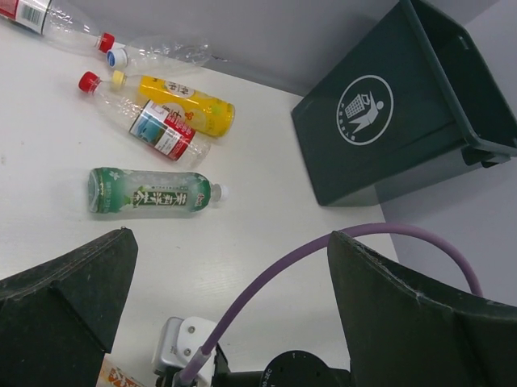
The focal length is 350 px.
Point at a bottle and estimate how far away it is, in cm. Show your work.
Position in the image: (154, 124)
Edge pixels: (82, 77), (204, 156)
Size in the image = √((204 − 82)² + (156 − 77)²) = 145 px
Actual size ≈ 22.3 cm
Depth = focal length × actual size ÷ size in the image = 350 × 22.3 ÷ 145 = 53.8 cm
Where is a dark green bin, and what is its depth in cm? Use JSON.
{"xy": [404, 120], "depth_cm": 59.9}
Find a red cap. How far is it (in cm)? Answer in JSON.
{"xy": [107, 38], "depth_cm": 58.3}
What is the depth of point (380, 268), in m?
0.098
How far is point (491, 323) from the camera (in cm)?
5.3
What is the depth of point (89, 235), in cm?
49.0
